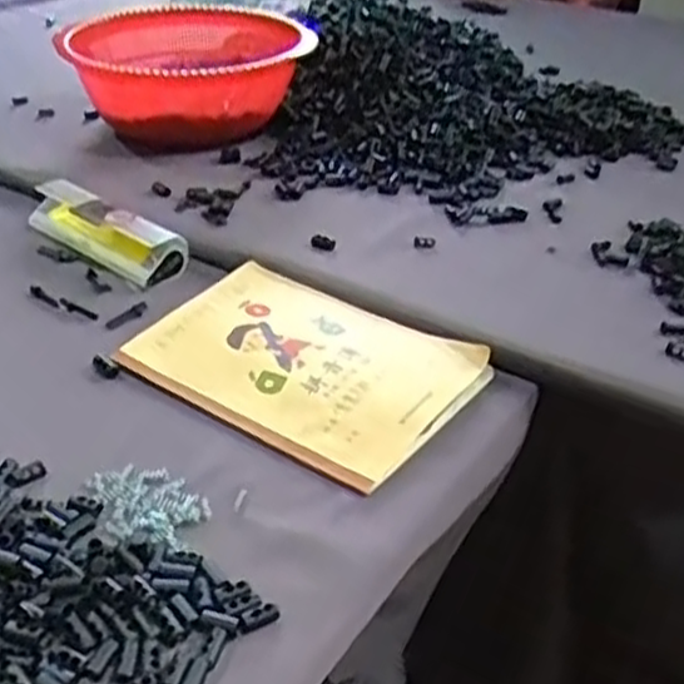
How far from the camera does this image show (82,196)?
0.74 meters

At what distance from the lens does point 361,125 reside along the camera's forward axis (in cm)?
87.0

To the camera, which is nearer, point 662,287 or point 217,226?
point 662,287

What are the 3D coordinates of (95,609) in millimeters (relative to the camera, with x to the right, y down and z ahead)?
(-116, 126, 414)

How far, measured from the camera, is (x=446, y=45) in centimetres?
99.4

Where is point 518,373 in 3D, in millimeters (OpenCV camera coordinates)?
(115, 21, 589)

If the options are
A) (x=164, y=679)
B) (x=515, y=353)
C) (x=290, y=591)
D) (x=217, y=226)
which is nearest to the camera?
(x=164, y=679)

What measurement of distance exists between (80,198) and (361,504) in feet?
1.30

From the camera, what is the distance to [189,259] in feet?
2.35

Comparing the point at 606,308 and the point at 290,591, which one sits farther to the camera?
the point at 606,308

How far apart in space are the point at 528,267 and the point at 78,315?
33.7 cm

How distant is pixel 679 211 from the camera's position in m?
0.92

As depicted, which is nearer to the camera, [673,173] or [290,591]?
[290,591]

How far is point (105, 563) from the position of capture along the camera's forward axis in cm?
43.2

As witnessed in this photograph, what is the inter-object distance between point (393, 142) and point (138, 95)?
0.24m

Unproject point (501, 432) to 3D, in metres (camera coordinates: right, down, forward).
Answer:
(0.097, 0.055, 0.544)

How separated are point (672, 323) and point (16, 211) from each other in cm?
55.5

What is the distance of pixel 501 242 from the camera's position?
27.99 inches

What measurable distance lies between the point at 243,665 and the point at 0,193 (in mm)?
575

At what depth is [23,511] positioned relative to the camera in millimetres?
469

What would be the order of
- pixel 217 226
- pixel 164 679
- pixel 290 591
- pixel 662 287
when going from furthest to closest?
1. pixel 217 226
2. pixel 662 287
3. pixel 290 591
4. pixel 164 679

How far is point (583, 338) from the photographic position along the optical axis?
1.942ft

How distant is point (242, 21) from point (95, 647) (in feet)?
2.40
